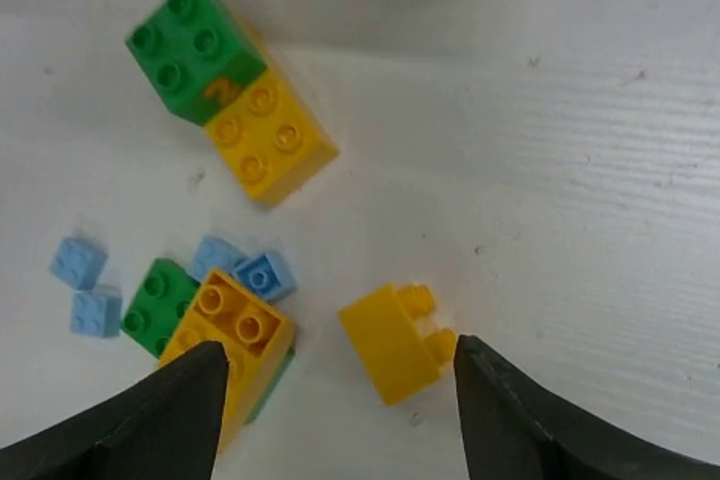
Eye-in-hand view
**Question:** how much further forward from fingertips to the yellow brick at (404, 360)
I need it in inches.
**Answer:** 0.6in

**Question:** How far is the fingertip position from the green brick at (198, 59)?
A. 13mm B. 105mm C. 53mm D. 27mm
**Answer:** B

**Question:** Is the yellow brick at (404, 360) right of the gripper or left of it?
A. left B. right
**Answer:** B

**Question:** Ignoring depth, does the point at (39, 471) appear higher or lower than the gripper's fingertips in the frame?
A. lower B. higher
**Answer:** A

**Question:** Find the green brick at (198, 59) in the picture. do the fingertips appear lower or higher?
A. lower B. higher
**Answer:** A

